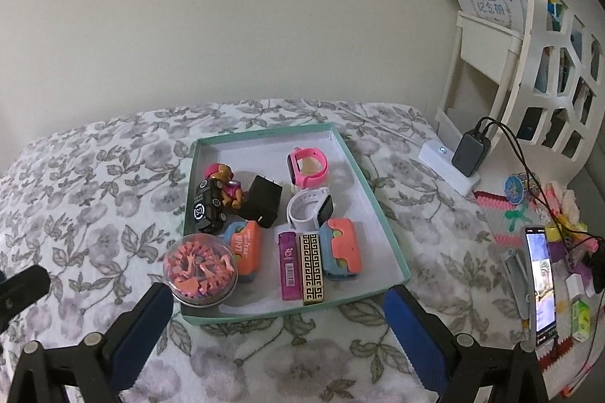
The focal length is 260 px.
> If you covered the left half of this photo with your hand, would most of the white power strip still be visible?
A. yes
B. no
A
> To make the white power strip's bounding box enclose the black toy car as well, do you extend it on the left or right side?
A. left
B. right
A
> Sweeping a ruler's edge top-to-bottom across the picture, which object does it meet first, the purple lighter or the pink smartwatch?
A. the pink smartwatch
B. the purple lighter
A
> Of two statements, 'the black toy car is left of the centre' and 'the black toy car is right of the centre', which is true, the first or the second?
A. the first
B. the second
A
